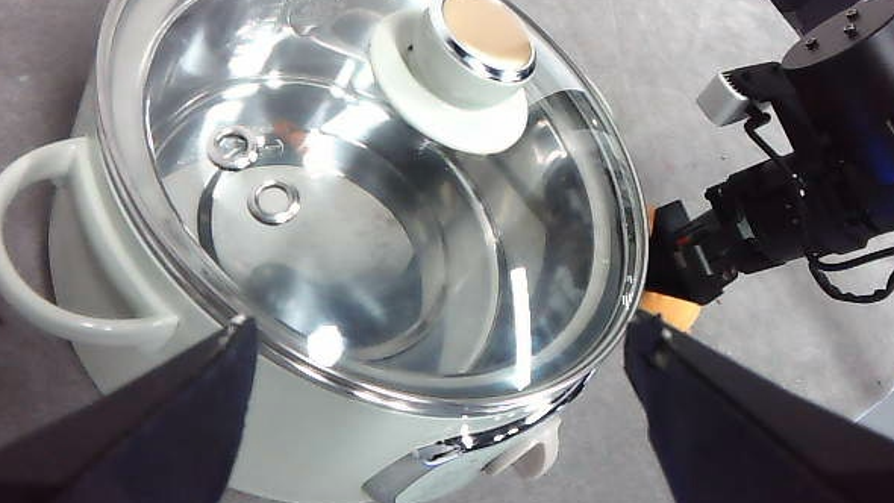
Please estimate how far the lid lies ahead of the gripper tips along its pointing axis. Approximately 28.1 centimetres
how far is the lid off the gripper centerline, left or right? Left: 4.7 centimetres
